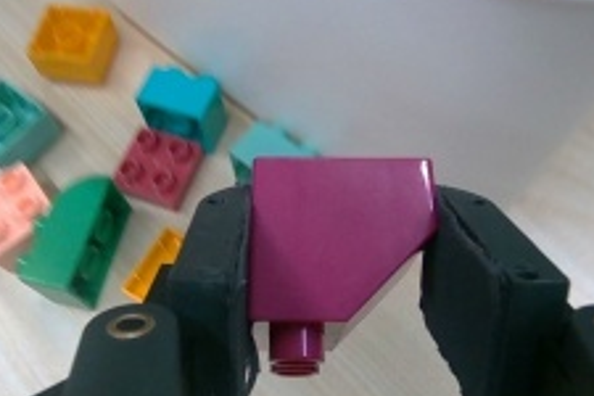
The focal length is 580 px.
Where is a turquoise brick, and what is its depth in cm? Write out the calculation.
Pixel: (180, 101)
Opposite edges: (142, 86), (225, 122)
Size in pixels = sqrt((225 - 142)^2 + (122 - 86)^2) = 90 px
Actual size: about 3.9 cm
Depth = focal length * actual size / size in pixels = 580 * 3.9 / 90 = 25.1 cm
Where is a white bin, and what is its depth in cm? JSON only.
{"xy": [421, 14], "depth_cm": 13.2}
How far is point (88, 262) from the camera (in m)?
0.228
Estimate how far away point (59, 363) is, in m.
0.225
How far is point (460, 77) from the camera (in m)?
0.143
